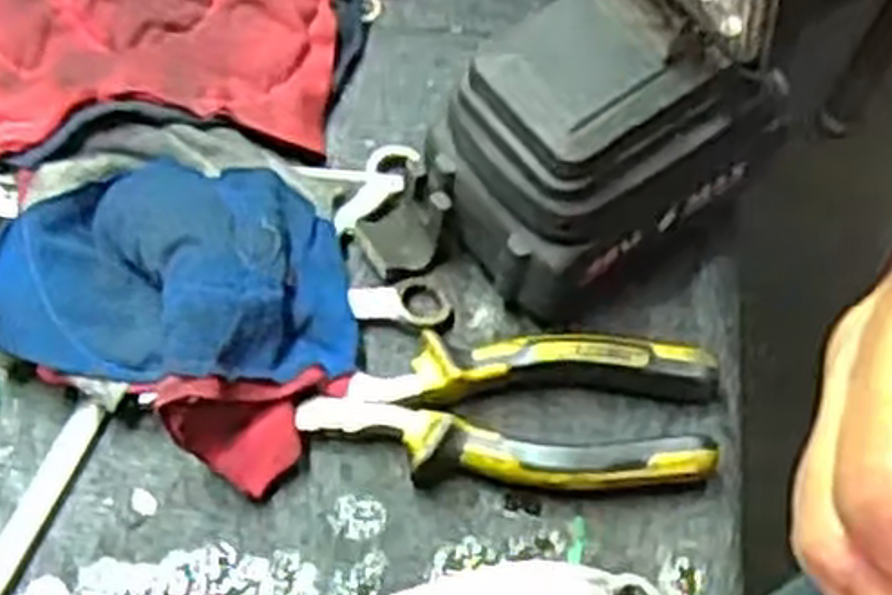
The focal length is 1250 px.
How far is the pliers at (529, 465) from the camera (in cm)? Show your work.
Edges: (305, 398), (716, 398)
Real size across the view: about 14.5 cm
Apparent size = 716 - 305 = 411 px
Distance = focal length * real size / apparent size = 1250 * 14.5 / 411 = 44.1 cm
